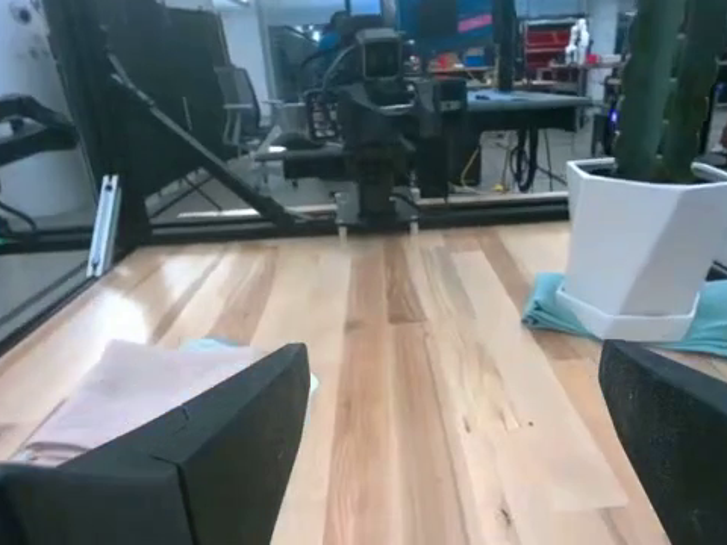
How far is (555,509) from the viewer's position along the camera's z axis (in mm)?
268

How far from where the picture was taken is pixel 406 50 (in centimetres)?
55.3

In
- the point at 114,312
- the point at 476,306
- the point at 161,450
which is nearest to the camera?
the point at 161,450

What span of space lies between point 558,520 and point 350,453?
0.134 m

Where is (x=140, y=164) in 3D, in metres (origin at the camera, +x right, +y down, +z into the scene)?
(-0.316, -0.154, 0.732)

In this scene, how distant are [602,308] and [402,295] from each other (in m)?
0.211

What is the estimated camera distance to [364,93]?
53.2 centimetres

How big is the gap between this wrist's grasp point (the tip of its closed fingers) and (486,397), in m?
0.280

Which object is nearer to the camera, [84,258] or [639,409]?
[639,409]

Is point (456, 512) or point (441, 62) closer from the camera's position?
point (456, 512)

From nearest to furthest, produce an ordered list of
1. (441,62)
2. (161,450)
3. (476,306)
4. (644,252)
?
1. (161,450)
2. (644,252)
3. (476,306)
4. (441,62)

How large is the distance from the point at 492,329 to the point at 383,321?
107 mm

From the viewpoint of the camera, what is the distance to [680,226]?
1.172 ft

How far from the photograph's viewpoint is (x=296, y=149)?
1.103 meters

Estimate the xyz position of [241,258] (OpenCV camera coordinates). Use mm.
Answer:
(-164, -19, 690)

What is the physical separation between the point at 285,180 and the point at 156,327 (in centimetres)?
63.9

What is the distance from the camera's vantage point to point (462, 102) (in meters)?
0.565

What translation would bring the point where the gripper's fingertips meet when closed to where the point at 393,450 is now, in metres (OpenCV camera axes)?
(-0.001, 0.099, 0.217)

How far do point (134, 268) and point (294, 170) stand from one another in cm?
49.0

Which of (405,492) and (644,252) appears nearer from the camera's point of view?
(405,492)

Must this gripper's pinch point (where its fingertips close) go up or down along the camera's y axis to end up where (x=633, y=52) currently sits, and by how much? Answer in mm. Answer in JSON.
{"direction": "up", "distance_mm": 189}

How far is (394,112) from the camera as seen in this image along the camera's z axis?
1.815ft

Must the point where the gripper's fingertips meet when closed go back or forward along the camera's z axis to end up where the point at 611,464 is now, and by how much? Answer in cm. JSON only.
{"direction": "forward", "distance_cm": 18.6}

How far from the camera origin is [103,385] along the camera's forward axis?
0.362m

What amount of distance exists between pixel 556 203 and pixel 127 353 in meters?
0.653

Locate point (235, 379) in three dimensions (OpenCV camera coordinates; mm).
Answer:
(-22, 19, 88)

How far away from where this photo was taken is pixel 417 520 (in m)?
0.273
